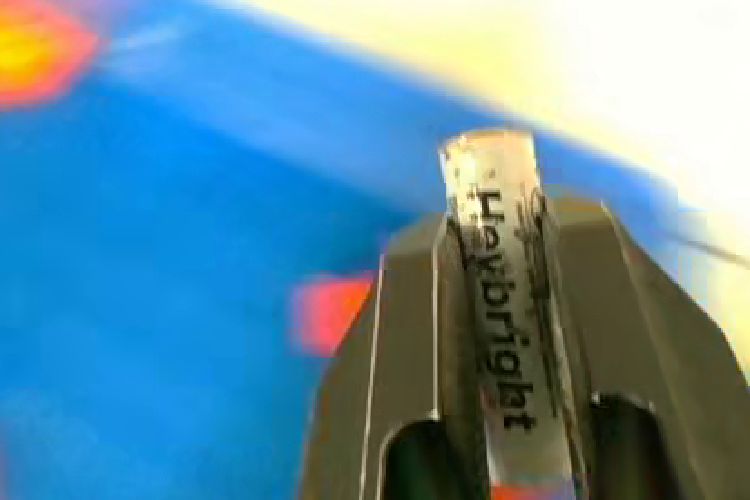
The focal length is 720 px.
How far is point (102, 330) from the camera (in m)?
0.212
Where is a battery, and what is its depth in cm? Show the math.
Location: (488, 163)
Opposite edges: (483, 129), (540, 483)
Span in the image = √((540 - 483)² + (483 - 129)²) = 359 px
True span ≈ 4.9 cm
Depth = focal length · true span / span in the image = 720 · 4.9 / 359 = 9.8 cm
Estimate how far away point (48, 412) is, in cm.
20.0
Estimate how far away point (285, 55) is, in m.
0.247
